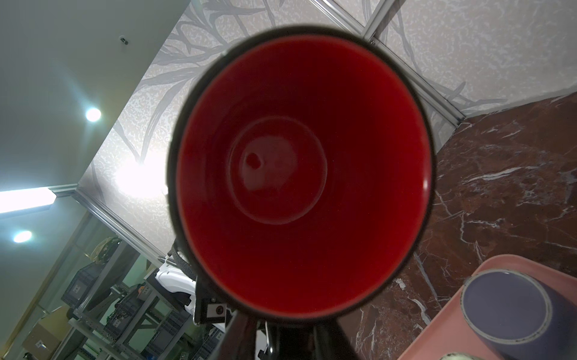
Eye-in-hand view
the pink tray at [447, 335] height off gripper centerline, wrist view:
down by 242mm
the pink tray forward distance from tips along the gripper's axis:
110mm
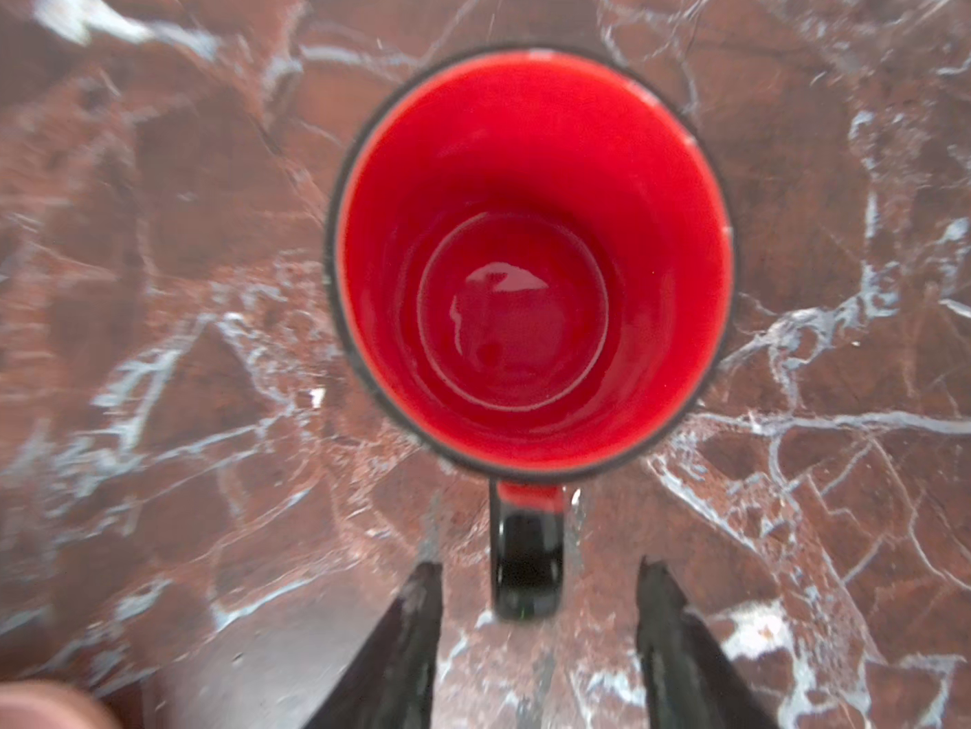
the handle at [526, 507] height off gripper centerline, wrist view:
up by 10mm
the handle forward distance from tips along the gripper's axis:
10mm
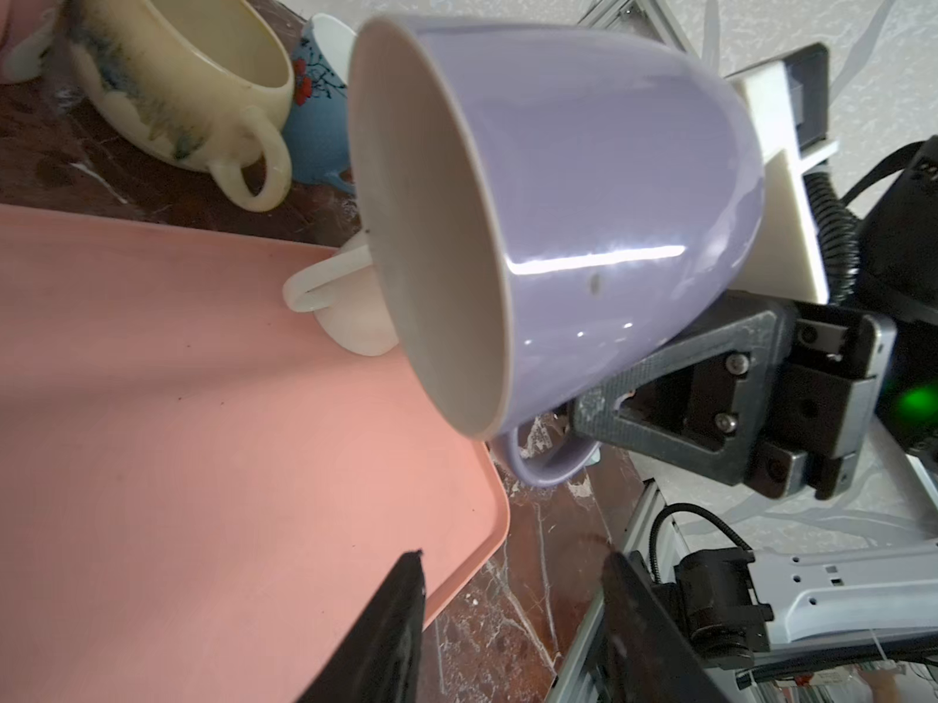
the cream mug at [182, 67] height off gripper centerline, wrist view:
up by 119mm
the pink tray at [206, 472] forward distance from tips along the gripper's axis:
97mm
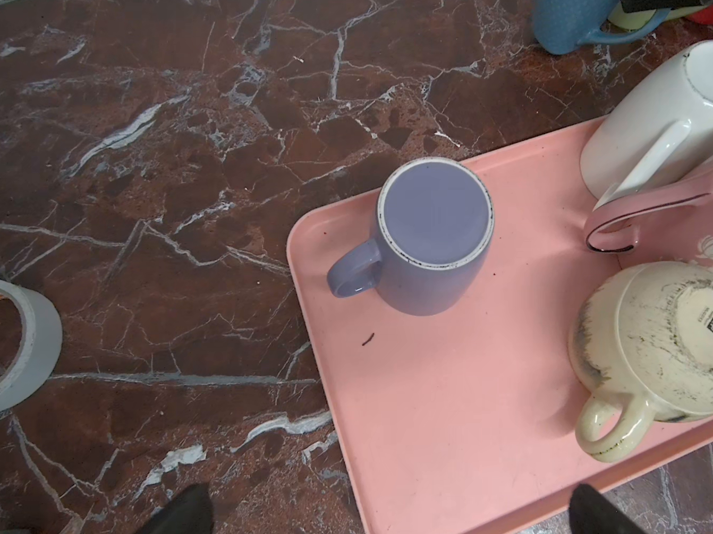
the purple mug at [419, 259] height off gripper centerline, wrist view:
up by 13mm
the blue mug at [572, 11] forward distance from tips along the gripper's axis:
313mm
